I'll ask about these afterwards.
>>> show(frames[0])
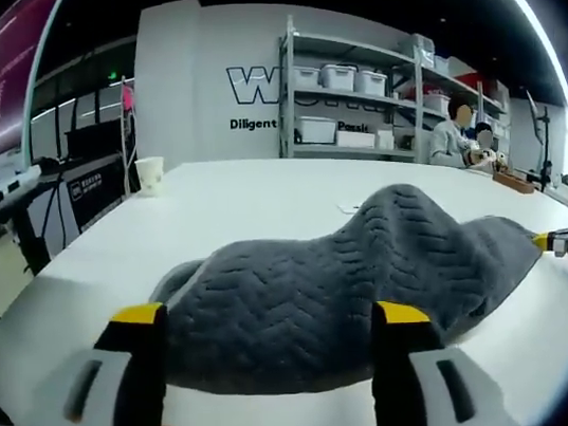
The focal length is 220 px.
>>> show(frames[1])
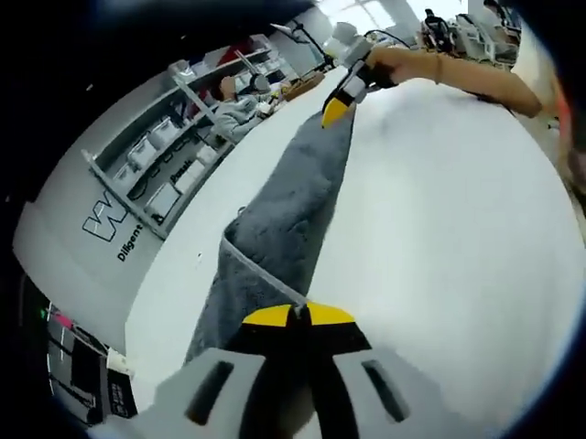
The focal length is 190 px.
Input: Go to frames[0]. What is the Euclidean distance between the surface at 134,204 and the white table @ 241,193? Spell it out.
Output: Twenty-four centimetres.
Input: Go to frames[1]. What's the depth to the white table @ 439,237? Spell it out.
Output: Twelve centimetres.
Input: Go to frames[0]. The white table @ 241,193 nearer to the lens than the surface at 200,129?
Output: Yes.
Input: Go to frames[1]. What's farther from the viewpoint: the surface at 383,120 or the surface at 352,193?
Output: The surface at 383,120.
